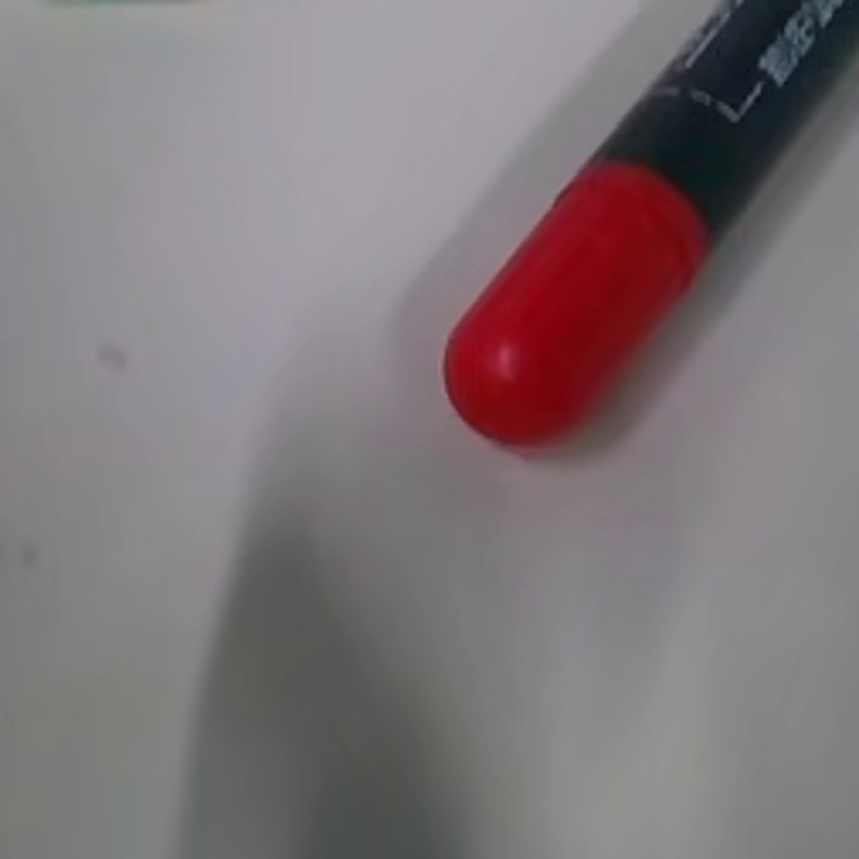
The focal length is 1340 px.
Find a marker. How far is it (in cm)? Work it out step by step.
Position in the image: (619, 249)
Endpoints: (659, 78), (769, 164)
Size in pixels = √((769 - 659)² + (164 - 78)²) = 140 px
Real size ≈ 1.7 cm
Distance = focal length × real size / size in pixels = 1340 × 1.7 / 140 = 16.3 cm
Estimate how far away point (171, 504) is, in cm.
14.1
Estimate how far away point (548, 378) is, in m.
0.144
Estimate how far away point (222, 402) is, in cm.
14.9
